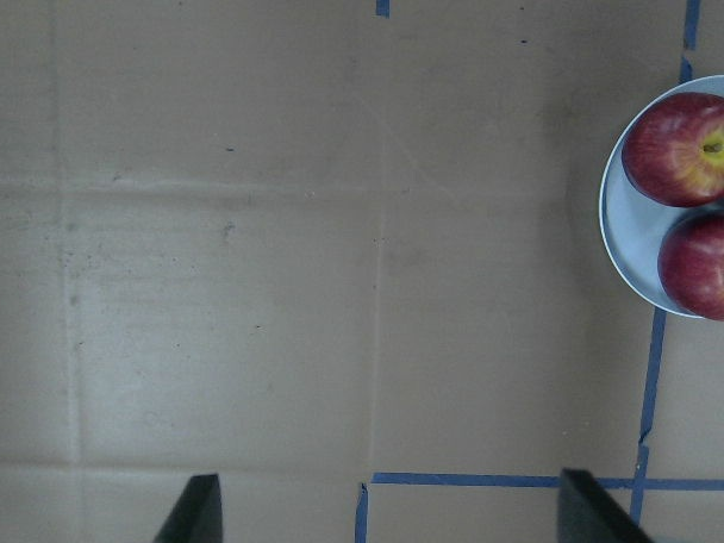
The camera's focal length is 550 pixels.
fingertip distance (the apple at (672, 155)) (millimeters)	317
